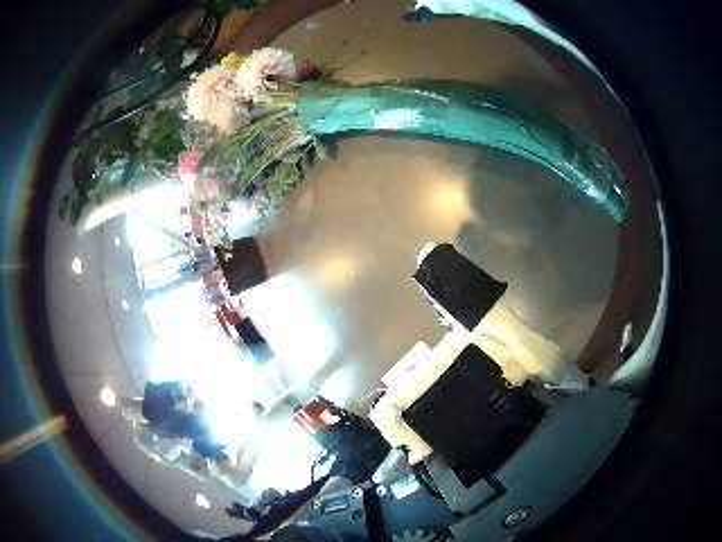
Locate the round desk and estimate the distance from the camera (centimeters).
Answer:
[384, 249], 16.3 centimeters

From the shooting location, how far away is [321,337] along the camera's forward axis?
29.3 centimetres

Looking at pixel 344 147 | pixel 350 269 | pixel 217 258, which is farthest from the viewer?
pixel 217 258

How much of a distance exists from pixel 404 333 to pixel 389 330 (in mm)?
20

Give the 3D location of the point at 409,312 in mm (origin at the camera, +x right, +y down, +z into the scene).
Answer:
(55, 48, 169)

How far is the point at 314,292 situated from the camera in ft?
0.84

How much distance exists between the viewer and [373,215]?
15.8 cm

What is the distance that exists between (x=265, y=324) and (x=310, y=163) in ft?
1.62

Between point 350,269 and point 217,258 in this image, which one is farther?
point 217,258

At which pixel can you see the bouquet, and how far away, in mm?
(339,118), 106 mm

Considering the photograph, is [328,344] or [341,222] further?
[328,344]

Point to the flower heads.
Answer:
[226, 91]

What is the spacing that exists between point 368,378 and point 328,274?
7.36 inches

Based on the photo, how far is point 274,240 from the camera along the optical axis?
282mm

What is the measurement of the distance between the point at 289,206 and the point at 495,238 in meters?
0.24

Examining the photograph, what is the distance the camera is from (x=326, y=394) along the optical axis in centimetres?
41.3

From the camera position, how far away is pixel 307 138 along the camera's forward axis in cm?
13.7

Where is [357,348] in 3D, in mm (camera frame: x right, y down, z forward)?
(3, 123, 241)

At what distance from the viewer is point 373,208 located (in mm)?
156

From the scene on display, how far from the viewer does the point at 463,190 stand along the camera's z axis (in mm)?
107
